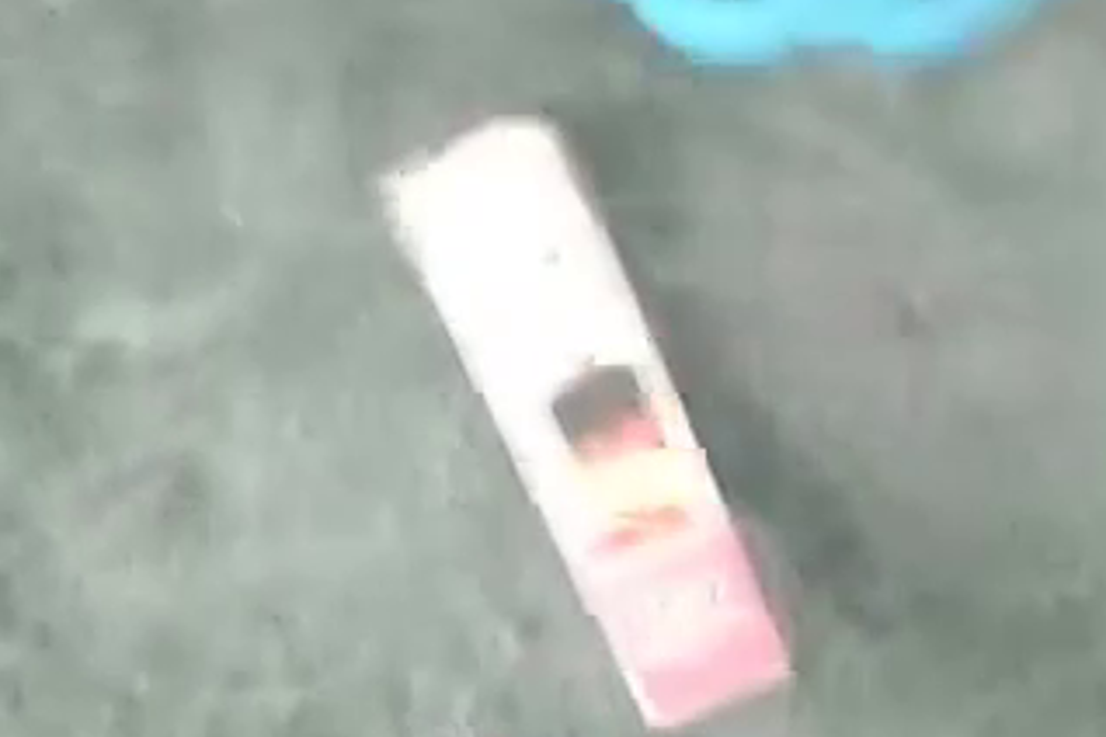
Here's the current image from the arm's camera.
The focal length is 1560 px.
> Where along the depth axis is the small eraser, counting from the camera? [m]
0.157 m
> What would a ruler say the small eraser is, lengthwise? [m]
0.066 m
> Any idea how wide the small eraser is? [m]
0.018 m
